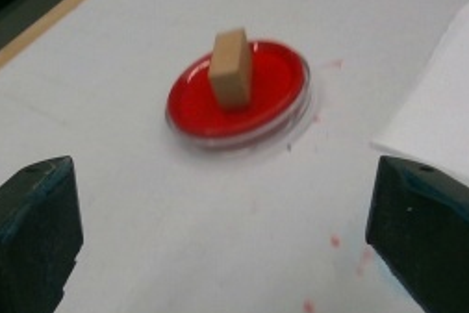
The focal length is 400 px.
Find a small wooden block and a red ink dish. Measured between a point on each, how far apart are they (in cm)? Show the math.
Small wooden block: at (228, 63), depth ≈ 18.8 cm
Red ink dish: at (215, 128), depth ≈ 19.9 cm
Gap across the image ≈ 2.9 cm
Depth gap = 19.9 - 18.8 = 1.1 cm
Distance = sqrt(gap across the image^2 + depth gap^2) = sqrt(2.9^2 + 1.1^2) = 3.1 cm
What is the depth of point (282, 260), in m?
0.162
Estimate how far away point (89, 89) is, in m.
0.295
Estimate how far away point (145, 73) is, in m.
0.282
